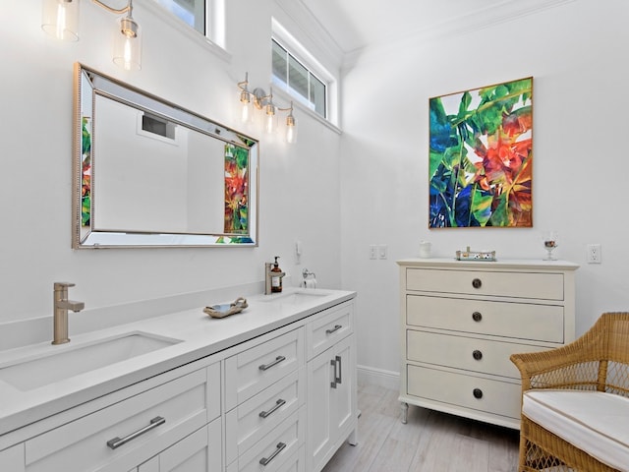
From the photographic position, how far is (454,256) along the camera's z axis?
256 centimetres

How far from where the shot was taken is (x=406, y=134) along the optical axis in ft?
9.09

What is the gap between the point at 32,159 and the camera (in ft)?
3.47

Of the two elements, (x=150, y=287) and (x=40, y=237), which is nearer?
(x=40, y=237)

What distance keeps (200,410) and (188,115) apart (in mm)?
1242

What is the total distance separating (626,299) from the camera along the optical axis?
2.07m

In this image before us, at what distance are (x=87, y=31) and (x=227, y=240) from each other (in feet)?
3.31

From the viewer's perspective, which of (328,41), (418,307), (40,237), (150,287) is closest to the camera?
(40,237)

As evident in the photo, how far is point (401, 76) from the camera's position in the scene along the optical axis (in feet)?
9.20

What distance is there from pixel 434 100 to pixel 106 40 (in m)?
2.23

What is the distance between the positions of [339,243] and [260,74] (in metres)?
1.53

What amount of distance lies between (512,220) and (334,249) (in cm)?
135

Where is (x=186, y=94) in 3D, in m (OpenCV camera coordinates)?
(-0.60, -0.66, 1.58)

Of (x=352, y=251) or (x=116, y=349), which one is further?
(x=352, y=251)

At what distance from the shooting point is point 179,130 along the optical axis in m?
1.54

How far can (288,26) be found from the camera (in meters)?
2.36

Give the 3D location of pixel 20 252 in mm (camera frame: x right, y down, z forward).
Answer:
(-891, 49, 1028)

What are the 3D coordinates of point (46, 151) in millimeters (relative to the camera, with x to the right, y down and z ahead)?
(-858, -269, 1088)

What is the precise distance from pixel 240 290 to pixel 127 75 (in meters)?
1.12

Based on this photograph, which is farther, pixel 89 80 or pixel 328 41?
pixel 328 41

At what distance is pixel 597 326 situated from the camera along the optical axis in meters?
1.77

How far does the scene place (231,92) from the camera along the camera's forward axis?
1.84 m

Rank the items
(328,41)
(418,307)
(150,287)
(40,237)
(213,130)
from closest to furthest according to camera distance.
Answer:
1. (40,237)
2. (150,287)
3. (213,130)
4. (418,307)
5. (328,41)
